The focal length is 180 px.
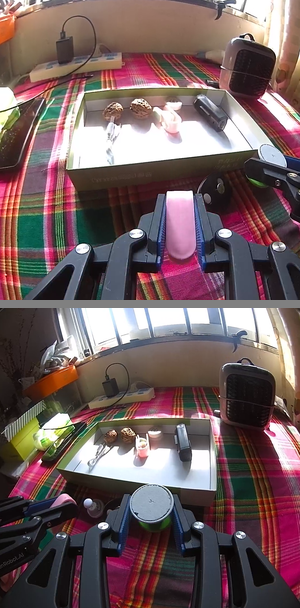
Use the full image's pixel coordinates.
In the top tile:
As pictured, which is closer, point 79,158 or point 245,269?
point 245,269

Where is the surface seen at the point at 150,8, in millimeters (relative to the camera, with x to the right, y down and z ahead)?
(-20, -434, 415)

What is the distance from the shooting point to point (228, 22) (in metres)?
0.470

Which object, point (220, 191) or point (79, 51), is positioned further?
point (79, 51)

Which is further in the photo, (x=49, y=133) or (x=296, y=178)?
(x=49, y=133)

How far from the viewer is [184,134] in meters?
0.242

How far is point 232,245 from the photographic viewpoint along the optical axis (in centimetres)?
6.4

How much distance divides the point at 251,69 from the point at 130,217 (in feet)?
1.126

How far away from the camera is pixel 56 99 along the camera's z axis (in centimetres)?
30.0

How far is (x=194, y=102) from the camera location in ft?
0.894

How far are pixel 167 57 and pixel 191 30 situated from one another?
0.458 ft

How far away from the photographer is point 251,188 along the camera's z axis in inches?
7.24

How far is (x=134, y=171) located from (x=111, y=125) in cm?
8.4

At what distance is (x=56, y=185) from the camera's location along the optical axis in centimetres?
17.7

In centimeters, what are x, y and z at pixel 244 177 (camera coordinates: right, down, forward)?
(11.6, 3.4, 19.5)

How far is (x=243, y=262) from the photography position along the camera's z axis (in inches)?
2.05

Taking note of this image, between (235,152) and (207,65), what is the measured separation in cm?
42.1
